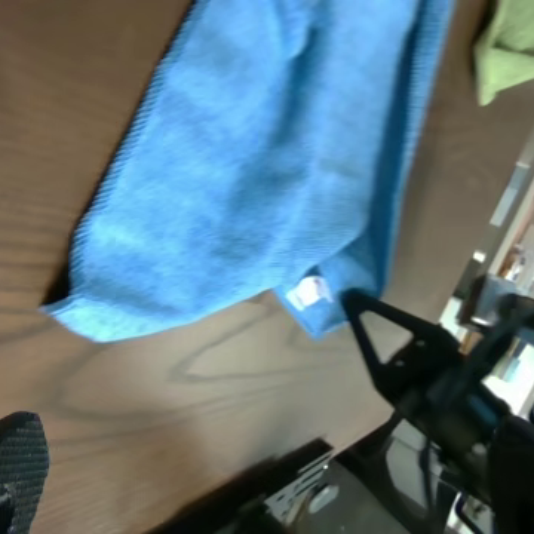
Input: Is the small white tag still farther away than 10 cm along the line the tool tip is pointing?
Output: yes
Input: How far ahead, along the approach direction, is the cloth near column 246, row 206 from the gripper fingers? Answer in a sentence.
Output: The cloth near column 246, row 206 is 19.4 cm ahead.
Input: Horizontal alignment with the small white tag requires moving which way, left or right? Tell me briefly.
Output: Confirmed: right.
